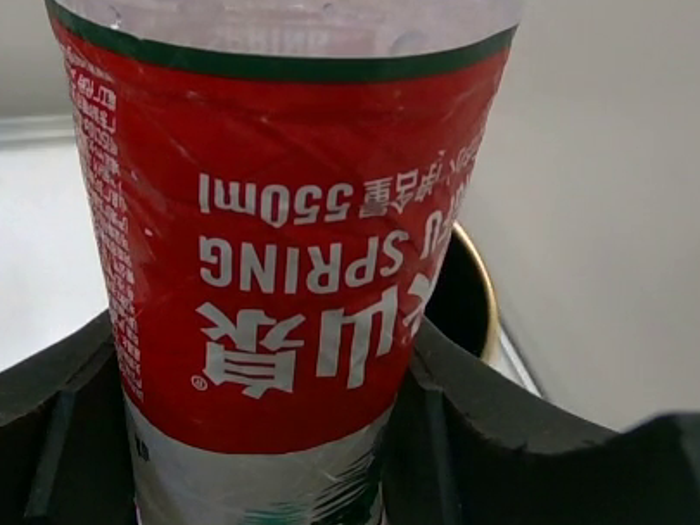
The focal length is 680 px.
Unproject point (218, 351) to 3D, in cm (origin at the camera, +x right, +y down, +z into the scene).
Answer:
(-1.6, 1.0, 8.0)

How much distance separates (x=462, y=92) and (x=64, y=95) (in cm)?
84.9

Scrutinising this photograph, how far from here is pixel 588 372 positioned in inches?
27.28

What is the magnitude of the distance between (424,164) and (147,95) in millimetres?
29

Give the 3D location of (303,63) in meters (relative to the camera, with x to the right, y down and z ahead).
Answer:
(-0.004, -0.018, 0.059)

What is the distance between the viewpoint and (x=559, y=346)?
727 millimetres

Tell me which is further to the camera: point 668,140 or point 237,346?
point 668,140

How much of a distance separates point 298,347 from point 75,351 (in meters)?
0.039

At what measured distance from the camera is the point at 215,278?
73mm

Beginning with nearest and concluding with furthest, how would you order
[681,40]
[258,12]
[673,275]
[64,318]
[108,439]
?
[258,12] → [108,439] → [681,40] → [673,275] → [64,318]

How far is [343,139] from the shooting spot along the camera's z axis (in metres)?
0.065

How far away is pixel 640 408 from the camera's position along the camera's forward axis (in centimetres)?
64.0

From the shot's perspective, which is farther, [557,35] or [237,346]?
[557,35]

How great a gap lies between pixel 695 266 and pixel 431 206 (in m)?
0.553

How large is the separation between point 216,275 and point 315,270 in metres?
0.011

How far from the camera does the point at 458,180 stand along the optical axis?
3.12 inches

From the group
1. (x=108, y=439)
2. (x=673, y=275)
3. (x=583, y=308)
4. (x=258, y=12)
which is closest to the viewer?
(x=258, y=12)

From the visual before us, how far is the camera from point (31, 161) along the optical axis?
74.4 centimetres

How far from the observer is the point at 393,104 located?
64 mm

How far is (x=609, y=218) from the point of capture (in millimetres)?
633

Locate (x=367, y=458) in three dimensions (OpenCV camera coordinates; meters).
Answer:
(0.002, 0.028, 0.102)

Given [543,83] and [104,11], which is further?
[543,83]
